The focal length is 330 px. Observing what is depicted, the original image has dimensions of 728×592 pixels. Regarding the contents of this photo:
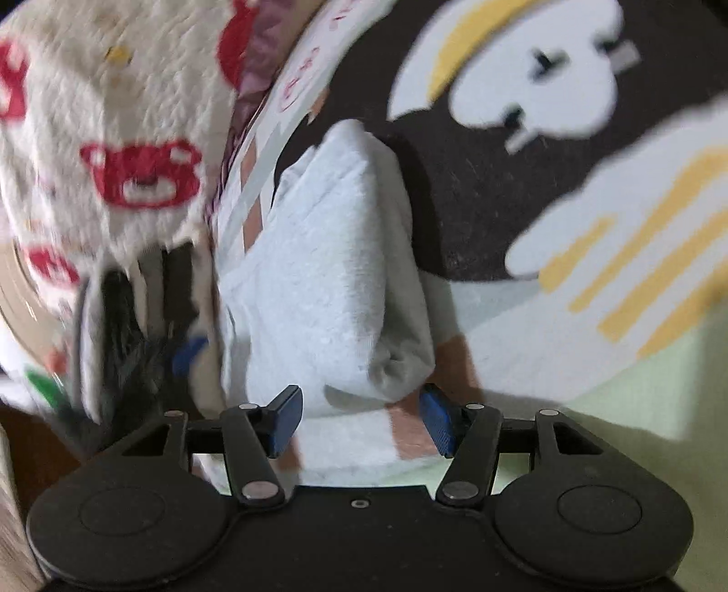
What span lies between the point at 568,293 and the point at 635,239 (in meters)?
0.032

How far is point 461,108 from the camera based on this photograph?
13.7 cm

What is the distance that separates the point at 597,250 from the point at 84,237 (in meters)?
0.863

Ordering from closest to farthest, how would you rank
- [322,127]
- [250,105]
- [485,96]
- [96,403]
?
[485,96]
[322,127]
[96,403]
[250,105]

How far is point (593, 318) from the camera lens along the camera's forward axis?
9.4 cm

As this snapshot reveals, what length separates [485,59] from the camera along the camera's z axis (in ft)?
0.396

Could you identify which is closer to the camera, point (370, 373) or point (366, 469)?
point (370, 373)

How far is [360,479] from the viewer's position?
197 millimetres

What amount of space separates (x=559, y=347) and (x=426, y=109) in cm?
13.6

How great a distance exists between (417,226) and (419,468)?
121 millimetres

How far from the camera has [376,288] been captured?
13.6 centimetres

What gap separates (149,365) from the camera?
1.453ft

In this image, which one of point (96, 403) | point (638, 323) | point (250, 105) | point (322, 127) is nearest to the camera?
point (638, 323)

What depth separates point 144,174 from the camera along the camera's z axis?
485mm

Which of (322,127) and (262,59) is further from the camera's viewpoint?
(262,59)

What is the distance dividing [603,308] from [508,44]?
0.124 meters

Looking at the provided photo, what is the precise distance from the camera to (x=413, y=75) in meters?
0.163

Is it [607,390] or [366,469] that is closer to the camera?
[607,390]

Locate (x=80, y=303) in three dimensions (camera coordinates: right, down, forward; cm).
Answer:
(-42.9, -1.9, 39.8)

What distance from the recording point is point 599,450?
0.209 feet

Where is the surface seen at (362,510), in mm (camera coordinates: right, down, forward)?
(1, 34, 54)

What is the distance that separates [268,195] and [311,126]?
97 mm

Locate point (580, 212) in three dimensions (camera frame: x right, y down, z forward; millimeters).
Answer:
(77, -36, 96)
